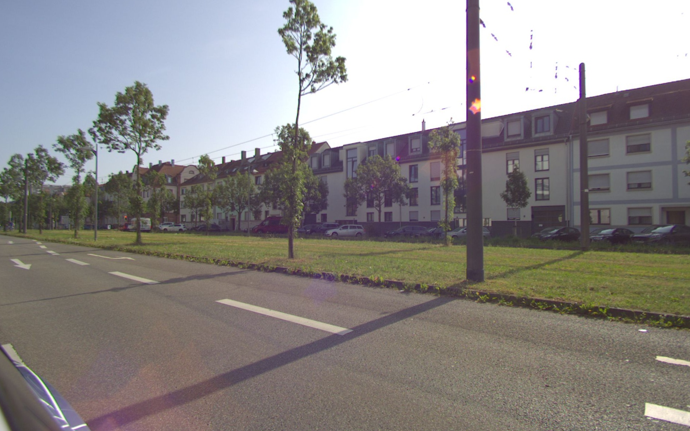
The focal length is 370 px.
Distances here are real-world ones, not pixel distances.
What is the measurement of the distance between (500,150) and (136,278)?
36756mm

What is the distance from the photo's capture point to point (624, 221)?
3180 centimetres

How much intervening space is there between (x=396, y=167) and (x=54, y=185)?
35352 millimetres

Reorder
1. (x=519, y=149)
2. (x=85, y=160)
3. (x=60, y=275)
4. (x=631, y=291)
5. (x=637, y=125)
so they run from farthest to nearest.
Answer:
(x=519, y=149) > (x=637, y=125) > (x=85, y=160) > (x=60, y=275) > (x=631, y=291)

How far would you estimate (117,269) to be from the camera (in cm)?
1177

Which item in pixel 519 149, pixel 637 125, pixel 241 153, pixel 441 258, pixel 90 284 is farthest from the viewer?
pixel 241 153

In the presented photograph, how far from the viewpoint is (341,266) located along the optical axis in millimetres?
10633

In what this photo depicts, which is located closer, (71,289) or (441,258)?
(71,289)

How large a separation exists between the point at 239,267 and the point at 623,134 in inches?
1390

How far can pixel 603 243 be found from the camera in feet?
72.9

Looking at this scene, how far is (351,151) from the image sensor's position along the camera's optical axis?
5217 cm

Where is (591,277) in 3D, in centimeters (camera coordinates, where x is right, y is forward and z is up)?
(564, 849, -138)

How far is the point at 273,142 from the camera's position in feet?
92.6

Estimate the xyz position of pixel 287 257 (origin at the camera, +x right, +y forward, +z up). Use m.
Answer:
(-2.09, 13.41, -1.50)

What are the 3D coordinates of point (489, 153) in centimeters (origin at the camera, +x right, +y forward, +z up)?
(1542, 3918, 644)

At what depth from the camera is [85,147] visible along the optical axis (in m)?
29.1

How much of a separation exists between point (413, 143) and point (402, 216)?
9.00 m

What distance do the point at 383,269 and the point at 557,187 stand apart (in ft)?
105

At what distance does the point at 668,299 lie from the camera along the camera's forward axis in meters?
6.02

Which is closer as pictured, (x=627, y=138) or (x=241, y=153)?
(x=627, y=138)

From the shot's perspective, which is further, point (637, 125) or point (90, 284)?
point (637, 125)

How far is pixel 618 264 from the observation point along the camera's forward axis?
11.7 m

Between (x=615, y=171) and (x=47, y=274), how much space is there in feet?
129
